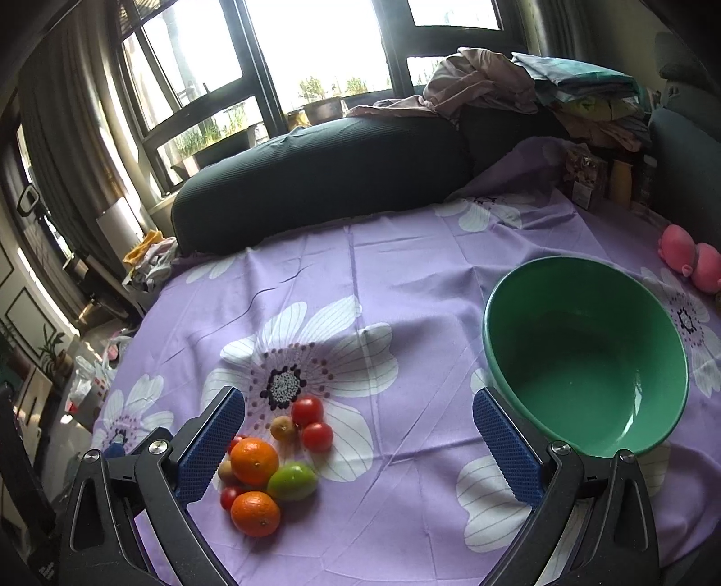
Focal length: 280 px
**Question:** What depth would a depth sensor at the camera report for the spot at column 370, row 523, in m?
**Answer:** 0.160 m.

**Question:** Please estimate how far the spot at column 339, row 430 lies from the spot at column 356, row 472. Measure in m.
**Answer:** They're about 0.041 m apart.

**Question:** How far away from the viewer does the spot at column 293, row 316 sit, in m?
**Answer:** The camera is 0.308 m from the spot at column 293, row 316.

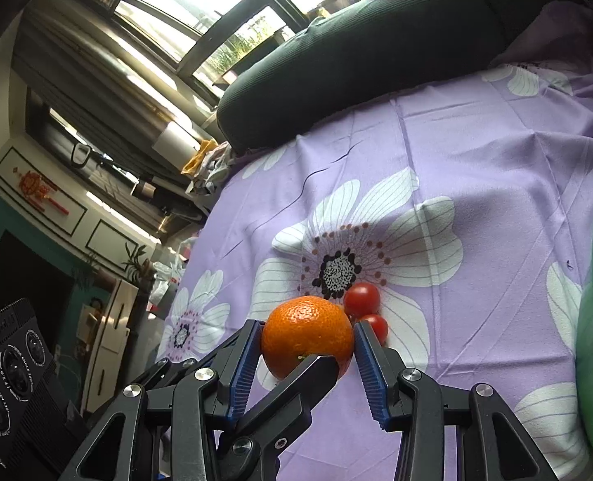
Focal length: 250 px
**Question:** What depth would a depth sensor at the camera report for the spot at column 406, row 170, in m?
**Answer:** 0.248 m.

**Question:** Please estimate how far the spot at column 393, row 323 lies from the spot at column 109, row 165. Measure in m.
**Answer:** They're about 2.549 m apart.

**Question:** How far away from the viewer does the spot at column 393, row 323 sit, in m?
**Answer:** The camera is 0.186 m from the spot at column 393, row 323.

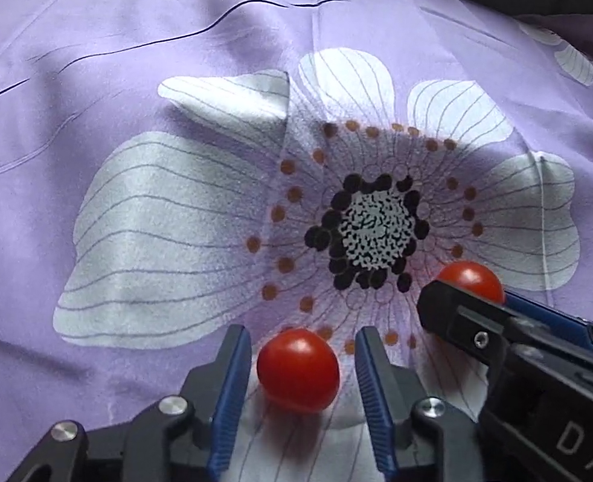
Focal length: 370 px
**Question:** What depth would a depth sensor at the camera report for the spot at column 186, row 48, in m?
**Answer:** 0.196 m.

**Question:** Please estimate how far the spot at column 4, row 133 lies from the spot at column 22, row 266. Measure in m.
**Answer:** They're about 0.091 m apart.

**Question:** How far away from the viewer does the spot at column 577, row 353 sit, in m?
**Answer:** The camera is 0.064 m from the spot at column 577, row 353.

